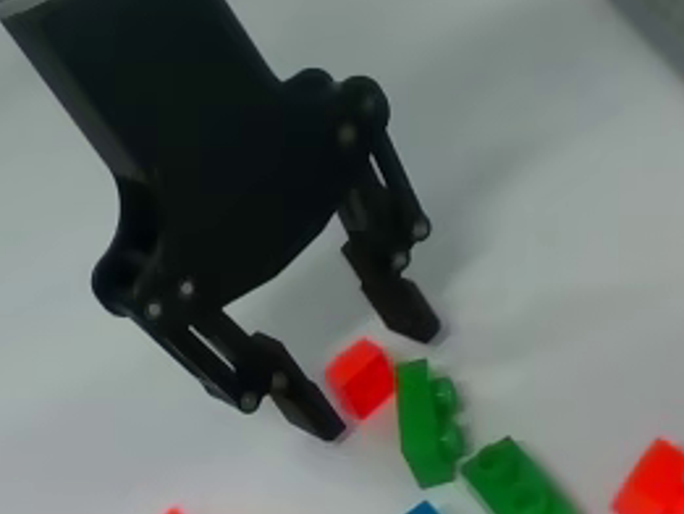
- Is the small red block located at (x=357, y=376) less than 0.2 meters from the camera?
A) Yes B) No
- B
- Is the point at (x=601, y=239) less than 1 meter from the camera?
A) No B) Yes
- B
- Is the point at (x=682, y=98) less than 0.3 meters from the camera?
A) No B) Yes
- A
- Is the point at (x=619, y=3) less than 0.3 meters from the camera?
A) Yes B) No
- B
- Is the point at (x=601, y=77) less than 0.36 meters from the camera?
A) Yes B) No
- B
- Is the point at (x=284, y=208) less than 0.2 meters from the camera?
A) Yes B) No
- B
- Range to the point at (x=423, y=276)?
A) 0.731 meters B) 0.474 meters C) 1.127 meters
- B
- What's the straight distance from the point at (x=682, y=98) over to the small red block located at (x=357, y=376)?
A) 0.084 meters B) 0.052 meters C) 0.135 meters
- C
